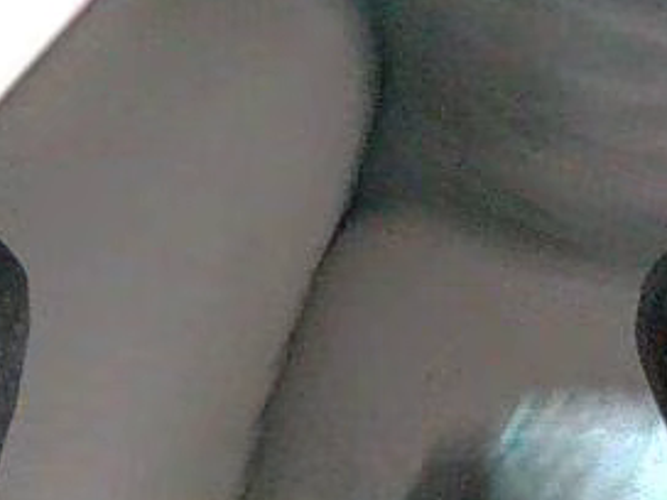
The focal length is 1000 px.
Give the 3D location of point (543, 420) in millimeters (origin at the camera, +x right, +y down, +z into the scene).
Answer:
(97, 79, 473)

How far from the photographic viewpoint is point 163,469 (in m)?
0.416

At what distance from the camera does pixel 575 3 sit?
632 millimetres

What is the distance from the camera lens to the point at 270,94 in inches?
23.52

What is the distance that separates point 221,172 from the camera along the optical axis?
52.9 centimetres

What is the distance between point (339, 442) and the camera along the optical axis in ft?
1.756

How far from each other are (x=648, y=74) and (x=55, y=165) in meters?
0.375

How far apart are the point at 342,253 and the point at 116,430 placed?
300mm

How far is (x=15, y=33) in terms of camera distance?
51.2cm

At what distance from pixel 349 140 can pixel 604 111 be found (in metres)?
0.167

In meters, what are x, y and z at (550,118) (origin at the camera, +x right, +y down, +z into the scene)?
(0.141, -0.085, 0.656)

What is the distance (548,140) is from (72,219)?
337mm

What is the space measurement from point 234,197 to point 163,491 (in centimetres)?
17.2

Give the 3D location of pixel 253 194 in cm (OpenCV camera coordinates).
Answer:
(-4.3, -3.0, 54.3)

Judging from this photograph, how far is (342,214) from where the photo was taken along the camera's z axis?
705 mm

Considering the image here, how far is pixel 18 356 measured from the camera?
10.2 cm

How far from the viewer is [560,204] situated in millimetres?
672
